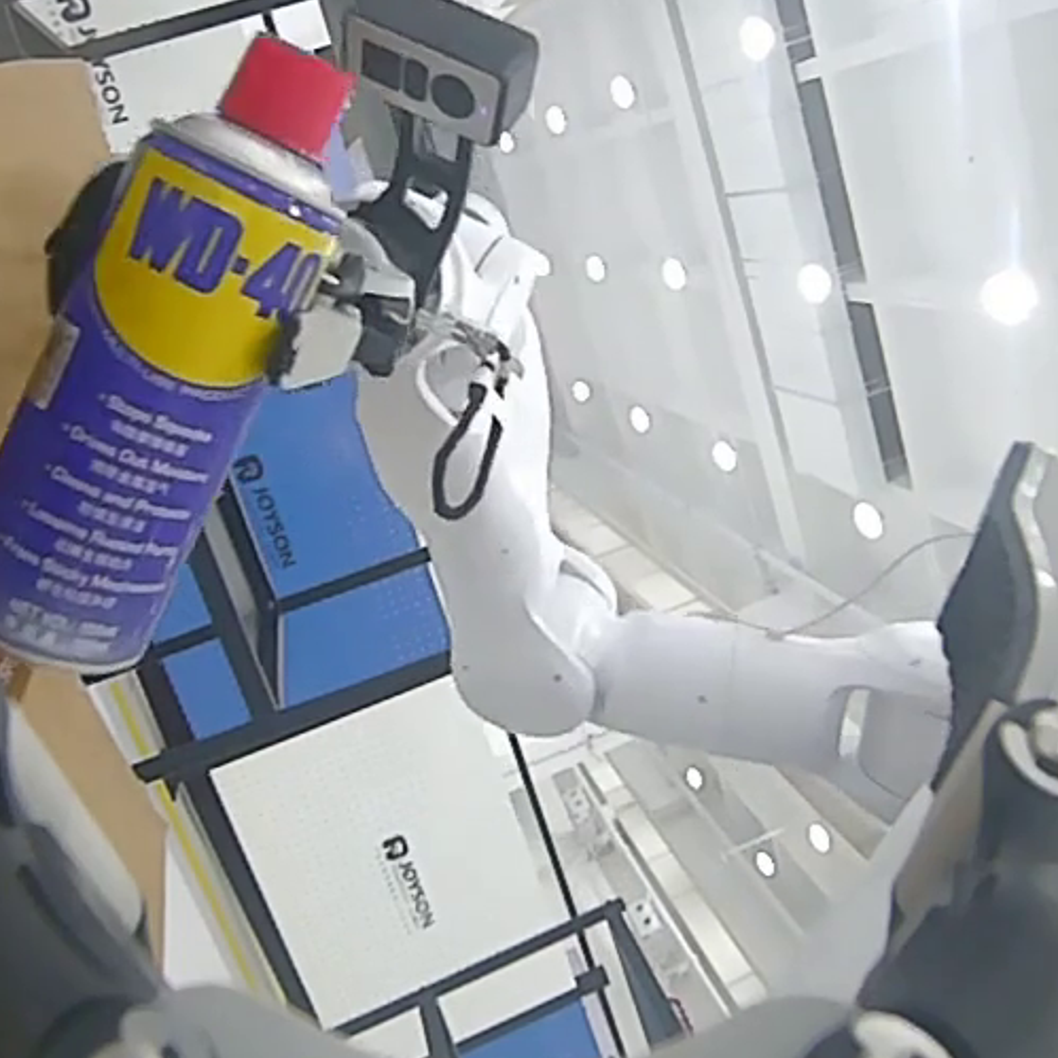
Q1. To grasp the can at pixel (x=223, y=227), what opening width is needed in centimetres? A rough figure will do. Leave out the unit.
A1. 6

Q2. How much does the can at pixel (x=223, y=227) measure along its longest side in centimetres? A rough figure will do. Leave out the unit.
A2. 19

